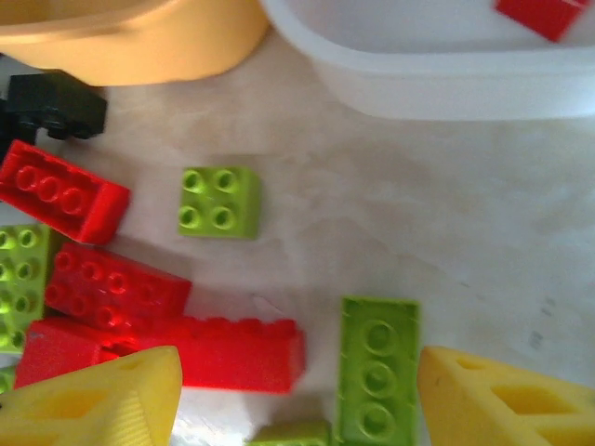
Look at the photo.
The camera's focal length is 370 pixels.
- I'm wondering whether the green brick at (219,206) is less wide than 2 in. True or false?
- true
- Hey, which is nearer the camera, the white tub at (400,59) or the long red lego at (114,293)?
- The white tub is nearer.
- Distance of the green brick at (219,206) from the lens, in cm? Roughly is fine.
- 16 cm from the camera.
